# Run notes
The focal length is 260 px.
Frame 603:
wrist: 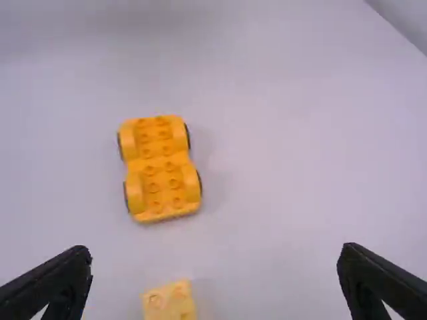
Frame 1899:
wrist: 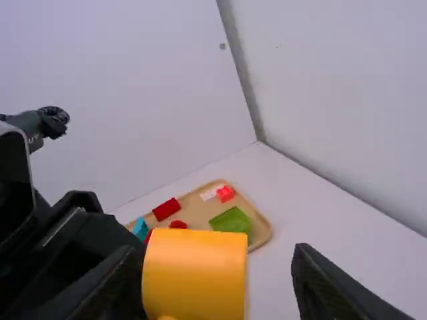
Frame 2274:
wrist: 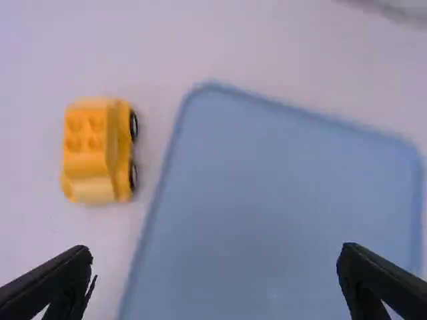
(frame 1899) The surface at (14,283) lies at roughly 0.095 metres from the camera.
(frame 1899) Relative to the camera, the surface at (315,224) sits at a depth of 0.470 metres.
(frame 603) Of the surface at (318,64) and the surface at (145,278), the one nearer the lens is the surface at (145,278).
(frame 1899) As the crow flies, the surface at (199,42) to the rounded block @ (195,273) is 0.716 metres.
